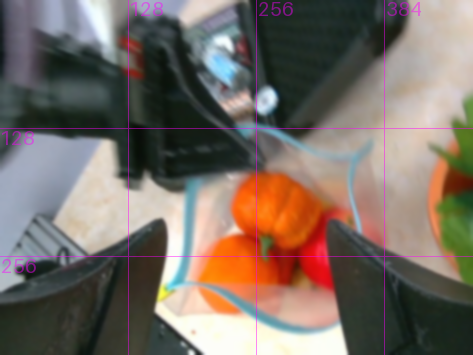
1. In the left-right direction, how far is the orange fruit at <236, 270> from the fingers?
left 1.2 cm
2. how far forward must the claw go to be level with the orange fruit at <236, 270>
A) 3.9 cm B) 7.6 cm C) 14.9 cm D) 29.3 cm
A) 3.9 cm
